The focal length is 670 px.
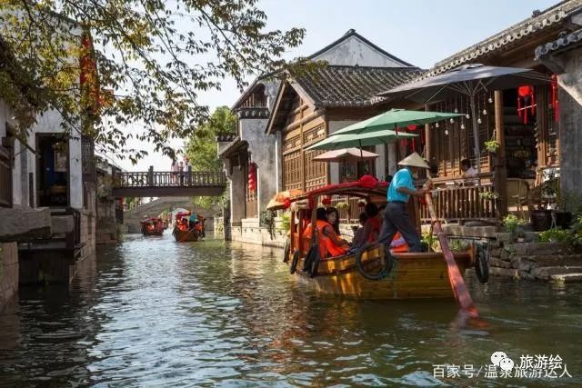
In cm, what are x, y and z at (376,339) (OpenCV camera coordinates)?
(85, 146, 671)

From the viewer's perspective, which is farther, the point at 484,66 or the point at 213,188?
the point at 213,188

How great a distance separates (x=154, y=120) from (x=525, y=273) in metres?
6.37

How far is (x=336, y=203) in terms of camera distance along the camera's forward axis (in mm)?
19297

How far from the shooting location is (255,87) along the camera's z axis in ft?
106

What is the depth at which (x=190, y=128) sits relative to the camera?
8484mm

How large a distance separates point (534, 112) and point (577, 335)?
26.3 feet

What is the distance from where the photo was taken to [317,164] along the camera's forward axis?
2184 cm

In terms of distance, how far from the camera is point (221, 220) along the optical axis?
143 feet

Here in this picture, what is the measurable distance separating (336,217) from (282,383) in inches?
251

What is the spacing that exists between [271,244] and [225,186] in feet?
52.1

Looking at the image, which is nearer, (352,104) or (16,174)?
(16,174)

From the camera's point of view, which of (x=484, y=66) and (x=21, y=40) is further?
(x=484, y=66)

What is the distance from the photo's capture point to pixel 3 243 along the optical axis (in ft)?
31.5

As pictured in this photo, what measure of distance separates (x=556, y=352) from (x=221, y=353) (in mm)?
3030

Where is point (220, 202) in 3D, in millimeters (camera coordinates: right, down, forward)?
(-4557, 529, 43281)

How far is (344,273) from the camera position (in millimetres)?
9547

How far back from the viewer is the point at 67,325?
8.16 meters

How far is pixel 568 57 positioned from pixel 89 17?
8.02 metres

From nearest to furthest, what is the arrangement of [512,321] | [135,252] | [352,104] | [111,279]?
[512,321] → [111,279] → [352,104] → [135,252]

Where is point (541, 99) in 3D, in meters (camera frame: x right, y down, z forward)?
(4.93, -1.86, 13.18)

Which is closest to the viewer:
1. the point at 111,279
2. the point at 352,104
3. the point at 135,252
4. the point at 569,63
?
the point at 569,63

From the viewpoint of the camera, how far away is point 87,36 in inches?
339
